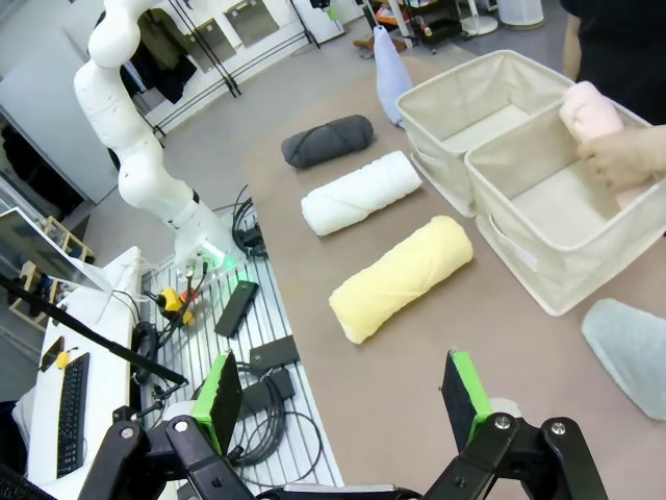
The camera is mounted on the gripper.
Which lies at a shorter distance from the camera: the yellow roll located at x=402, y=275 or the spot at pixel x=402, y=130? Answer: the yellow roll located at x=402, y=275
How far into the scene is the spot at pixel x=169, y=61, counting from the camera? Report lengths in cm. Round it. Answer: It's about 333 cm away.
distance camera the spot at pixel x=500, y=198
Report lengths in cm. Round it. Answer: The spot at pixel x=500, y=198 sits about 43 cm away.
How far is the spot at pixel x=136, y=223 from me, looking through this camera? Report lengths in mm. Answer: Looks like 3166 mm.
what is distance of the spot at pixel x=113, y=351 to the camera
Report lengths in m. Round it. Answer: 0.59 m, roughly.
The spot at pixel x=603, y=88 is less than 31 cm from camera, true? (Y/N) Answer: N.
